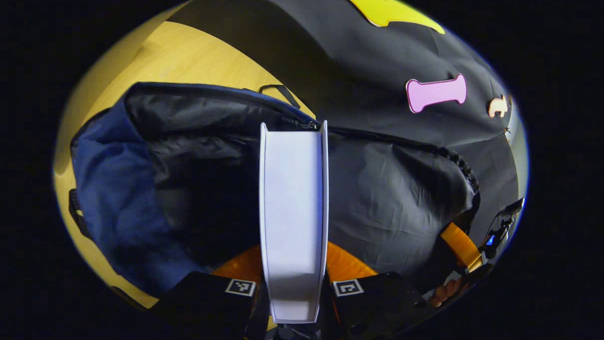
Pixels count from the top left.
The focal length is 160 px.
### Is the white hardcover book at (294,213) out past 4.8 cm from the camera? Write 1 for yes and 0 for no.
1

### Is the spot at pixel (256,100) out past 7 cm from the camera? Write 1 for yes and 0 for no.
1

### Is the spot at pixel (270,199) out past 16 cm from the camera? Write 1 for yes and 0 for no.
0

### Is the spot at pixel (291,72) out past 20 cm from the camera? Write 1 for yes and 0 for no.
1

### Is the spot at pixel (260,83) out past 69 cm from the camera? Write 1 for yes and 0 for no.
0

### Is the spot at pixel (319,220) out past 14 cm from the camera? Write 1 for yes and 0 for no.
0

